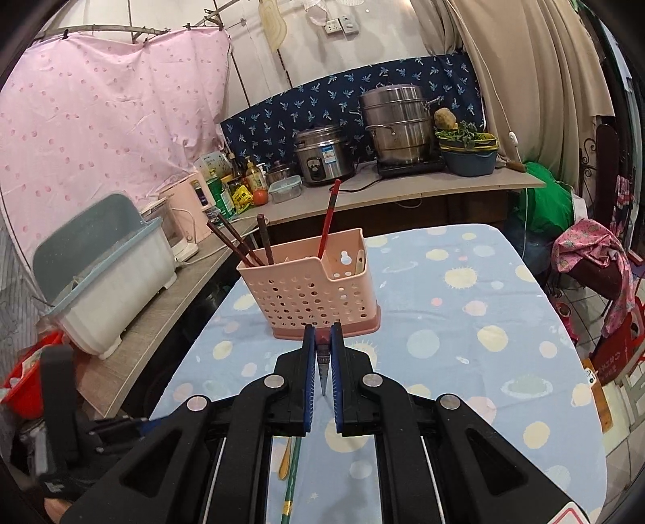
I need the actual distance from the spot at (x=427, y=357) to the spot at (x=400, y=367), not the on-screen one. Use a full sentence.
Answer:
The real-world distance between the spot at (x=427, y=357) and the spot at (x=400, y=367) is approximately 3.9 cm.
I need the actual distance from the spot at (x=413, y=347) to the spot at (x=478, y=252), not the on-screen one. Use a full sentence.
Answer:
The real-world distance between the spot at (x=413, y=347) and the spot at (x=478, y=252) is approximately 26.8 cm.
I need the actual distance from the spot at (x=239, y=180) to the spot at (x=169, y=305), not the on-screen one. Use a full sentence.
Answer:
The real-world distance between the spot at (x=239, y=180) and the spot at (x=169, y=305) is approximately 83.8 cm.
I need the depth offset of the spot at (x=357, y=132) relative to the spot at (x=427, y=357), please. Use a full sentence.
Answer:
From the viewpoint, the spot at (x=357, y=132) is farther than the spot at (x=427, y=357) by approximately 86.4 cm.
What is the distance between the camera and the spot at (x=478, y=252)? Tell me briefly.
Answer:
The spot at (x=478, y=252) is at a depth of 44.1 cm.
